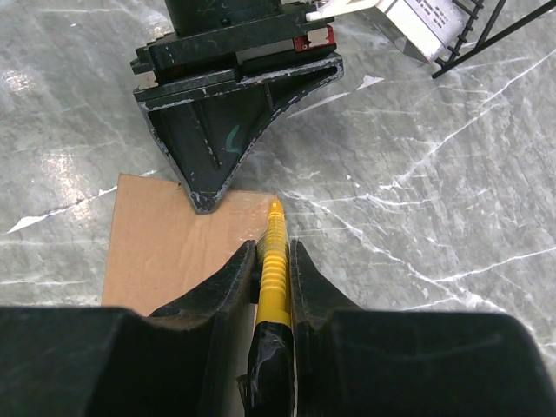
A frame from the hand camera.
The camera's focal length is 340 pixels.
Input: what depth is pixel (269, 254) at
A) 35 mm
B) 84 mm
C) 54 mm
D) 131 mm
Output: D
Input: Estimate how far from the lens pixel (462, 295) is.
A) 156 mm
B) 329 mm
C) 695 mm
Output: B
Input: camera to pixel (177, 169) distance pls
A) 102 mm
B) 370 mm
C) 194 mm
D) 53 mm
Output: C
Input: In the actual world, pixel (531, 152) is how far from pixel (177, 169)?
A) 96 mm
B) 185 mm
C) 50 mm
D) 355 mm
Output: D
